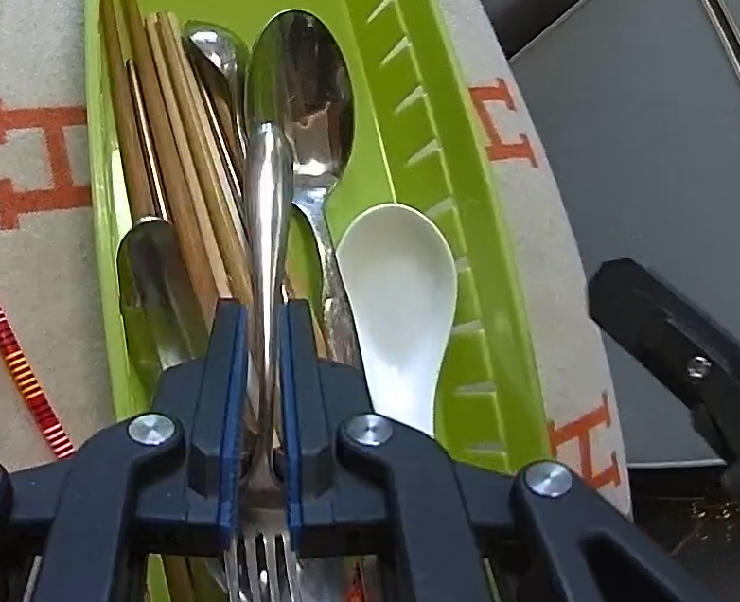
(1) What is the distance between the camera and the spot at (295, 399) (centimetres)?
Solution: 9.3
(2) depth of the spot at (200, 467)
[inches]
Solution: 3.1
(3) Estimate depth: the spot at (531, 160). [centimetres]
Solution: 25.2
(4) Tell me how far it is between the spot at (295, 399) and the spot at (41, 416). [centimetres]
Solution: 9.5
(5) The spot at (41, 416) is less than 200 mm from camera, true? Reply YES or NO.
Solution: YES.
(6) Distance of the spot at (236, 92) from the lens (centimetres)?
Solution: 17.3
